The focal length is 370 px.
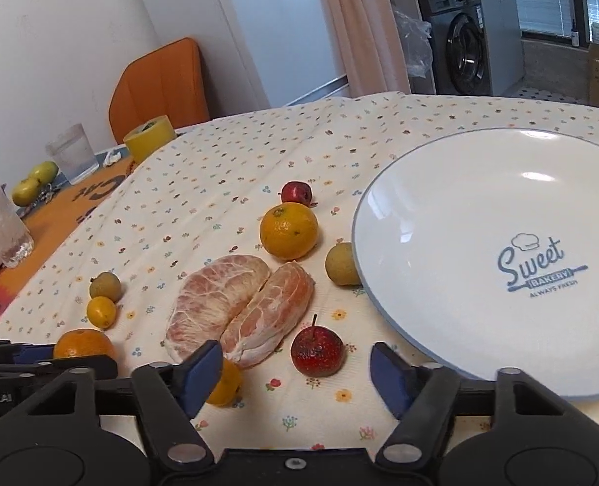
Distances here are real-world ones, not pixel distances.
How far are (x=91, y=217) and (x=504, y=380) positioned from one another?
0.468m

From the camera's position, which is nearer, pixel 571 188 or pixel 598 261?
pixel 598 261

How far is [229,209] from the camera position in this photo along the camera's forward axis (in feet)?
1.037

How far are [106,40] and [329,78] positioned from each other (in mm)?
827

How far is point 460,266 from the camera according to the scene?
0.195 m

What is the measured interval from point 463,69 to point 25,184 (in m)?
1.815

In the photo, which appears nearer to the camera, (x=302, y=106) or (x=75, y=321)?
(x=75, y=321)

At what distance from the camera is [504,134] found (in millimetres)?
229

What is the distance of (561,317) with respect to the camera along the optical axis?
0.487ft

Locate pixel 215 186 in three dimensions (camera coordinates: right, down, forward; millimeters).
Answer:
(-88, -60, 374)

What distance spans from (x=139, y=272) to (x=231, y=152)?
204mm

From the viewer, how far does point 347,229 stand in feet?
0.845

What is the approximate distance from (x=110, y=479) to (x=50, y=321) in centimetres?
31.7

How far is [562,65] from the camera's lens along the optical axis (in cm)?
178.8

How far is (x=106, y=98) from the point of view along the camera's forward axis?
1150 millimetres

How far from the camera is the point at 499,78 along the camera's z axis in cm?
182.3

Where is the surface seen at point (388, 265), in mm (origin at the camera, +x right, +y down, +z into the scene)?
(46, 11, 186)

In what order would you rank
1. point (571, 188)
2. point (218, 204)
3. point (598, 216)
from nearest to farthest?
point (598, 216) → point (571, 188) → point (218, 204)

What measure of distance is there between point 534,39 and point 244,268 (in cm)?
275.6

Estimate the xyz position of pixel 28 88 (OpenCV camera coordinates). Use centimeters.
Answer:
(-93.1, -54.9, 92.5)

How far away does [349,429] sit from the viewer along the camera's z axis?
147mm

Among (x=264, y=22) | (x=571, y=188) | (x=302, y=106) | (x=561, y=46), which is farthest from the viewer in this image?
(x=561, y=46)

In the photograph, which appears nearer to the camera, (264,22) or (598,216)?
(598,216)
